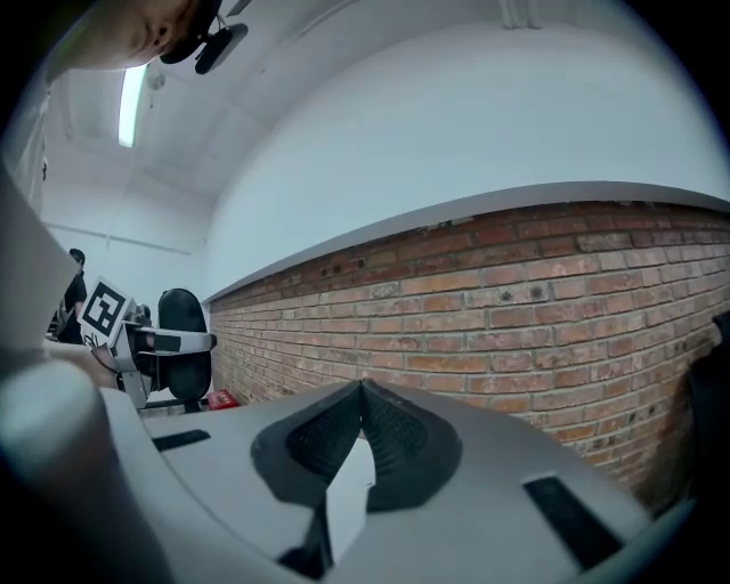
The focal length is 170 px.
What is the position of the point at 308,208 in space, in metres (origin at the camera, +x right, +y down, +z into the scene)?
(-0.219, -0.346, 0.631)

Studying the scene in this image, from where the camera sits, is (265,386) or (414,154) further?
(265,386)

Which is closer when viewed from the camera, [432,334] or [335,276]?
[432,334]

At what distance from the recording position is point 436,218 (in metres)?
0.430

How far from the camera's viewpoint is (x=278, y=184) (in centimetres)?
82.9

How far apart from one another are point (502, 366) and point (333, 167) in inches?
34.45

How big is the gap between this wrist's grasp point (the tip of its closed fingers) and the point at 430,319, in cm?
43.1

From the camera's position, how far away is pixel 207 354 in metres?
0.187

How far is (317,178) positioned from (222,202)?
215.3 cm

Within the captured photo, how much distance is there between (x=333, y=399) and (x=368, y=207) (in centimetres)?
50.1

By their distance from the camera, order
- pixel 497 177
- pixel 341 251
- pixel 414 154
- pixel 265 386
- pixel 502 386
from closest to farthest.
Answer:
pixel 497 177
pixel 502 386
pixel 414 154
pixel 341 251
pixel 265 386

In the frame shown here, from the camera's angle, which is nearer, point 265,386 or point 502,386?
point 502,386

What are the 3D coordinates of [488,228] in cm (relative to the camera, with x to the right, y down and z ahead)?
(36.1, -19.0, 41.5)

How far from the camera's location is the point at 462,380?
41.2 centimetres

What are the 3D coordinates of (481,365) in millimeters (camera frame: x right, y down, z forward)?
(320, 192, 392)

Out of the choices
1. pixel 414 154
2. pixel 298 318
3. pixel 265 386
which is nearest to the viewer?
pixel 414 154

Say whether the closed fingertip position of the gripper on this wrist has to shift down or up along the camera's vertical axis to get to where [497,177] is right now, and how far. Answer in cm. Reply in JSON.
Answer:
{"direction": "up", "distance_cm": 32.2}

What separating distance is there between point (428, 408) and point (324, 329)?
0.669m

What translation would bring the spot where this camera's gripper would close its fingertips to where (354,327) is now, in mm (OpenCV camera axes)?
(-27, 71, 518)

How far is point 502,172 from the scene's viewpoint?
0.284 meters

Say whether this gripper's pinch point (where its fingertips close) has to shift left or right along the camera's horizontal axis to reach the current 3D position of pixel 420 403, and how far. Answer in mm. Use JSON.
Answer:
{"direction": "right", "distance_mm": 36}

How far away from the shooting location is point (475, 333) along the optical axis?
1.357ft

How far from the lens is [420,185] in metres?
0.394

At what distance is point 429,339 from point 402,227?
1.117ft

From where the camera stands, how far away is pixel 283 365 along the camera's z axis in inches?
32.90

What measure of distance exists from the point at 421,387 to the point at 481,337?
22.9 cm

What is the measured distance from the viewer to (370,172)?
1.593 feet
